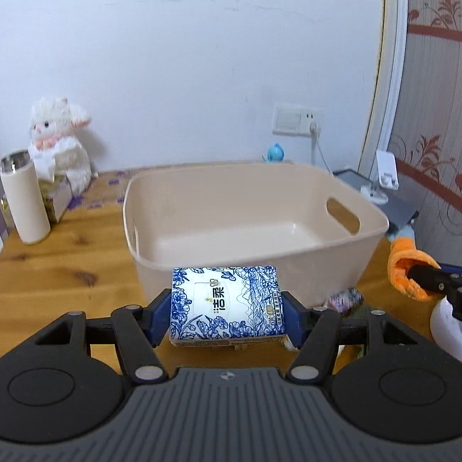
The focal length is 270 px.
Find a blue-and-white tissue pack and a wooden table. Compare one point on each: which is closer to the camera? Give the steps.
Blue-and-white tissue pack: pixel (227, 306), depth ≈ 13.4 cm
Wooden table: pixel (49, 270), depth ≈ 32.8 cm
Depths: 13.4 < 32.8
Closer: blue-and-white tissue pack
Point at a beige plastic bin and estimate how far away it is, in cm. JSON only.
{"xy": [366, 256], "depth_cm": 27.6}
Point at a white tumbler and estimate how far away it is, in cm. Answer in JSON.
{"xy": [25, 203], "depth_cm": 33.2}
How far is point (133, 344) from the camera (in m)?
0.072
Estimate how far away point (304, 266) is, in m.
0.239
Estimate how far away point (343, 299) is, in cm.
29.9
